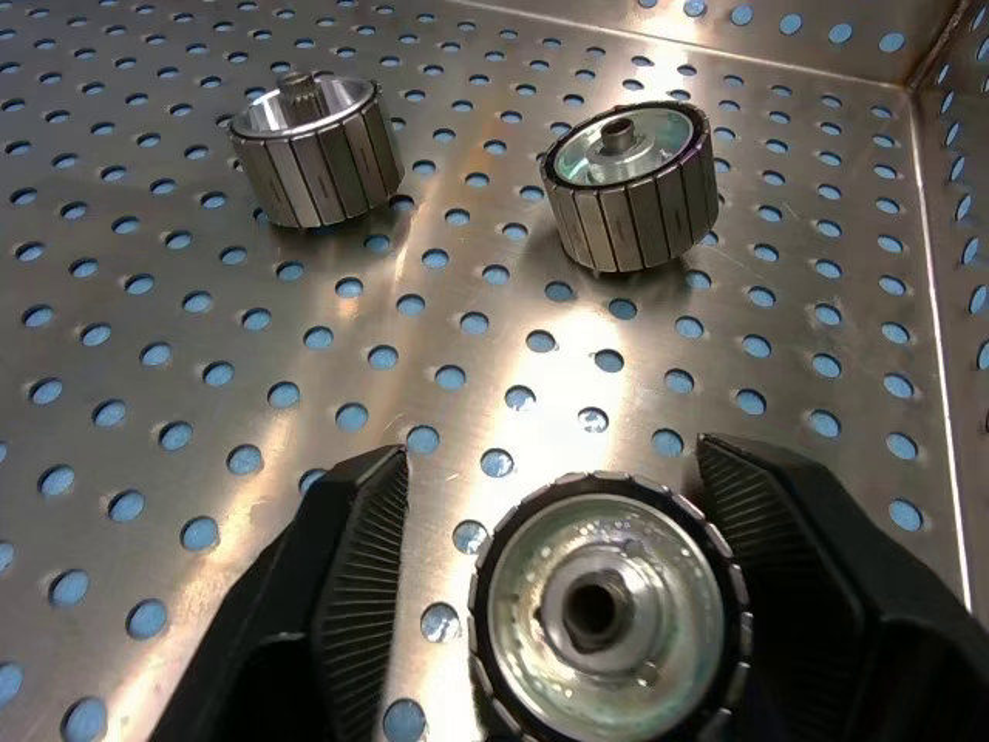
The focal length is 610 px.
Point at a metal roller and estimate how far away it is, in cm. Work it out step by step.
Position in the image: (320, 163)
Edge pixels: (292, 73), (341, 220)
Size in the image = sqrt((341 - 292)**2 + (220 - 73)**2) = 155 px
Real size ~ 3.8 cm
Depth = focal length * real size / size in the image = 610 * 3.8 / 155 = 15.0 cm
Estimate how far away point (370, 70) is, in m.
0.209
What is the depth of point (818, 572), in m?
0.069
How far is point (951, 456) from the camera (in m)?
0.120
